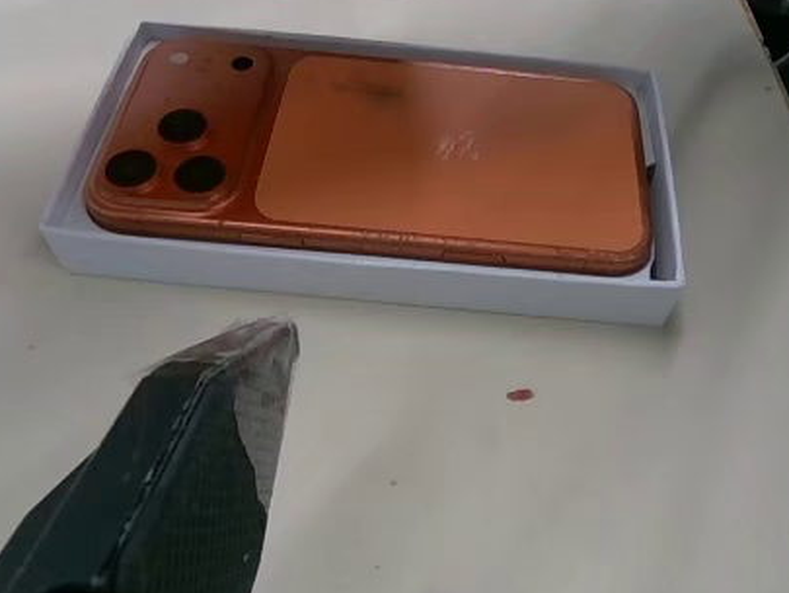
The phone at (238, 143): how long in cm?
15.4 cm.

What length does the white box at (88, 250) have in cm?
17.3 cm.

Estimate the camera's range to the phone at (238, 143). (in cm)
21.9 cm.

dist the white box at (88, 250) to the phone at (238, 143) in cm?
5.1 cm.

